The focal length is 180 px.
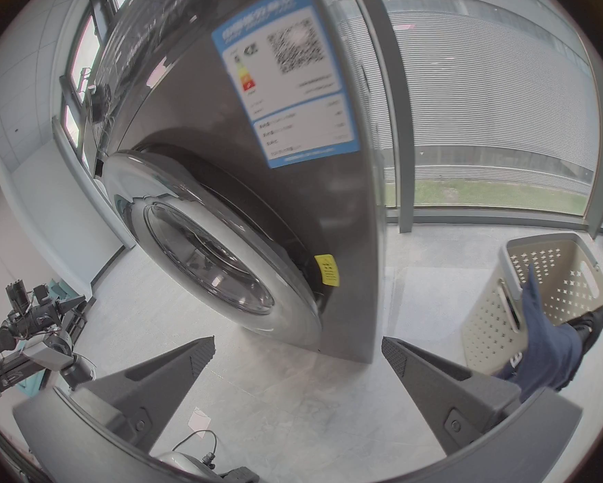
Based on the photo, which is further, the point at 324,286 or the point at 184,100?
the point at 324,286

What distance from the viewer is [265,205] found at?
0.159 metres

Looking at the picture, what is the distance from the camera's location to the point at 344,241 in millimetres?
160

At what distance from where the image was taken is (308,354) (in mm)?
552

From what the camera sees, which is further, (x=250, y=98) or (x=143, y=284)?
(x=143, y=284)

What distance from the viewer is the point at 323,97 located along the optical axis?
87 mm

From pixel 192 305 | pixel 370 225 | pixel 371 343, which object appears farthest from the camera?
pixel 192 305

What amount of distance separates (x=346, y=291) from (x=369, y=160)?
158 mm

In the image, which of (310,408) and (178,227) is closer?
(178,227)

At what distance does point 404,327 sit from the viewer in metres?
0.518

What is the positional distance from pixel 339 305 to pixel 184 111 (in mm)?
287

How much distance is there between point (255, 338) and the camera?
652 millimetres

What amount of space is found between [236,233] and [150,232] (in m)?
0.322

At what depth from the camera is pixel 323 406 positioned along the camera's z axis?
406mm

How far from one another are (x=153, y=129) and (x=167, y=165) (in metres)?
0.071

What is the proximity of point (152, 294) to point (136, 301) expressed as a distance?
0.274m

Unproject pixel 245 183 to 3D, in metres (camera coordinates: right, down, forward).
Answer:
(-0.049, -0.052, 0.151)

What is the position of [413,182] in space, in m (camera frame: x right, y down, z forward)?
(0.464, -0.246, 0.657)

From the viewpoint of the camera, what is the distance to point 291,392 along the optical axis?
46.3 cm

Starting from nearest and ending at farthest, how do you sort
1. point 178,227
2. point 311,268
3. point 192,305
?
point 311,268, point 178,227, point 192,305

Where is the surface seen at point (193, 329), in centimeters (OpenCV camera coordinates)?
(-56.3, 45.6, 77.6)

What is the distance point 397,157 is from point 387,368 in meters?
0.788

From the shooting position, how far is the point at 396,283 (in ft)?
2.150
